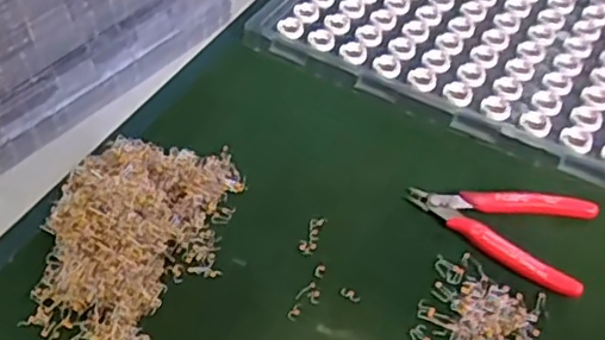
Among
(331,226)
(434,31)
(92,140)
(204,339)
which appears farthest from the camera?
(434,31)

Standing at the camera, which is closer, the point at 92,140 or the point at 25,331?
the point at 25,331

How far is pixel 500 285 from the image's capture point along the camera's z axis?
47.5cm

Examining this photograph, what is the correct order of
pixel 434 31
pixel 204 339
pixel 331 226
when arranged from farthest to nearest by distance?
pixel 434 31, pixel 331 226, pixel 204 339

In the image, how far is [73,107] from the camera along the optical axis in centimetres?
55.0

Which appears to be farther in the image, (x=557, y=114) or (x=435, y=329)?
(x=557, y=114)

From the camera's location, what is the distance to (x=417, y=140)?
1.808 ft

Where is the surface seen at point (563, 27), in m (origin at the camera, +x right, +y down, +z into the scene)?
(0.228, -0.125, 0.643)

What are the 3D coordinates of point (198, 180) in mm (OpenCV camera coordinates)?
(-73, 7, 505)

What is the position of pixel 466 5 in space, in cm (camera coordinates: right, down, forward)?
(14.8, -14.9, 66.1)

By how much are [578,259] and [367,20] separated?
0.909 feet

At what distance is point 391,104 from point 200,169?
0.173 metres

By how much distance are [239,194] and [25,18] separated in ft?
0.620

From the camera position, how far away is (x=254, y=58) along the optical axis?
0.629m

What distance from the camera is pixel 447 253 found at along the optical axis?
0.491m

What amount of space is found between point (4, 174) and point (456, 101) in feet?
1.148

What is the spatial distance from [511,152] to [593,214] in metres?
0.073

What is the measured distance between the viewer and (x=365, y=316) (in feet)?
1.498

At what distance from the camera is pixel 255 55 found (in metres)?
0.627

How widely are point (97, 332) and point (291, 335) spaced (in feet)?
0.385

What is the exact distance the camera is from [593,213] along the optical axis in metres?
0.513

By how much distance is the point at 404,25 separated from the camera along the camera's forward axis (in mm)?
643

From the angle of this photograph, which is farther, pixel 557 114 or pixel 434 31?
pixel 434 31
